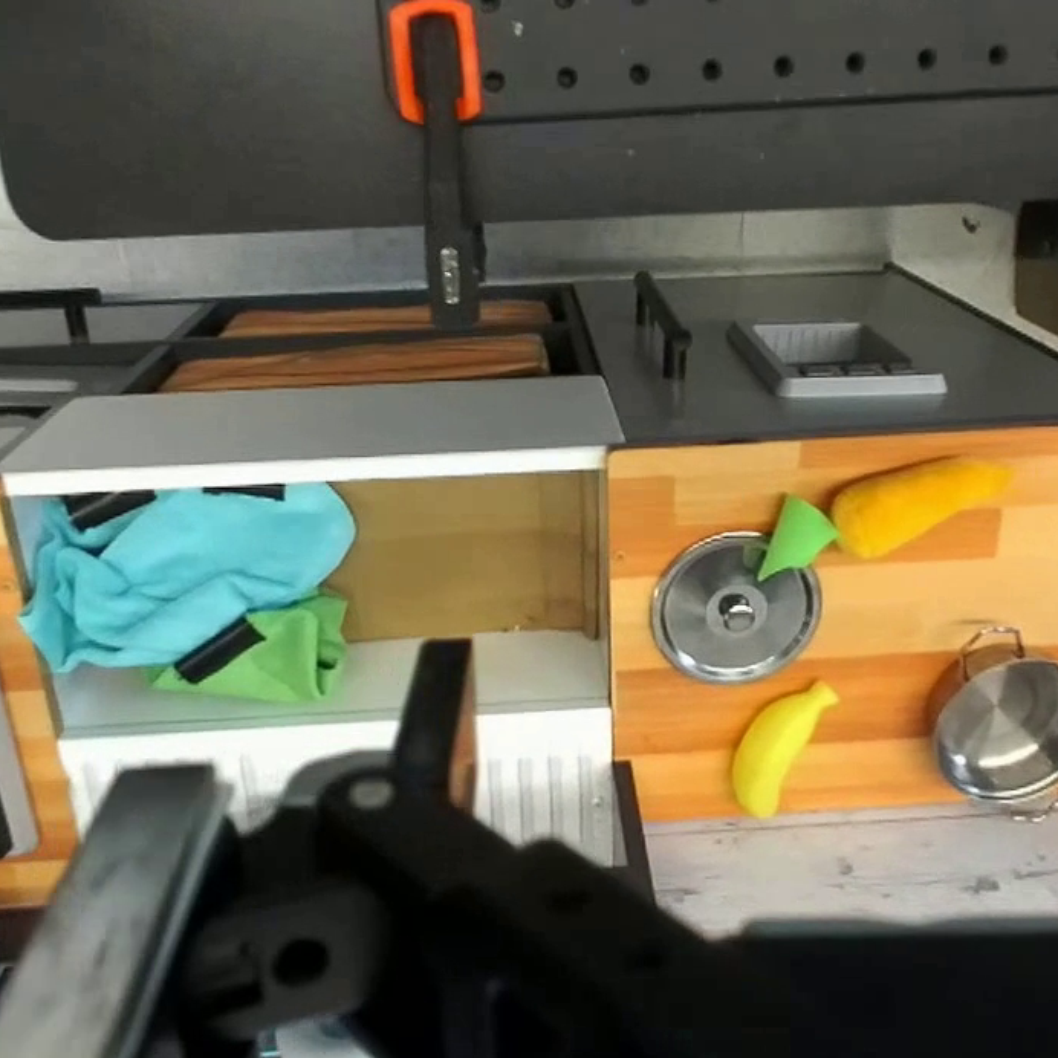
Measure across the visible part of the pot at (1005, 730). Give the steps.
Real span ≈ 10.2 cm
Edge pixels: (967, 795), (1046, 659)
Apparent span = √((1046 − 967)² + (795 − 659)²) = 157 px
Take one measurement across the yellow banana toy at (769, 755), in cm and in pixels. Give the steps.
Real span ≈ 9.0 cm
Edge pixels: (740, 808), (808, 687)
Apparent span = √((808 − 740)² + (808 − 687)²) = 139 px
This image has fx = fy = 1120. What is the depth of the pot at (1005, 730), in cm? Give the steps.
Distance from the camera = focal length × real span / apparent span = 1120 × 10.2 / 157 = 72.8 cm
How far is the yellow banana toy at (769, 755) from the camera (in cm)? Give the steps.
Distance from the camera = focal length × real span / apparent span = 1120 × 9.0 / 139 = 72.5 cm
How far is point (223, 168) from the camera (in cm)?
41.7
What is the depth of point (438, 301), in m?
0.398
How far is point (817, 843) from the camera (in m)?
0.710
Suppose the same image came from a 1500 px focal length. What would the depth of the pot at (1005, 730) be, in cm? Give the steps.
Distance from the camera = focal length × real span / apparent span = 1500 × 10.2 / 157 = 97.5 cm
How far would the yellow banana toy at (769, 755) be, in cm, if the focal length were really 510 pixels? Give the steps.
Distance from the camera = focal length × real span / apparent span = 510 × 9.0 / 139 = 33.0 cm
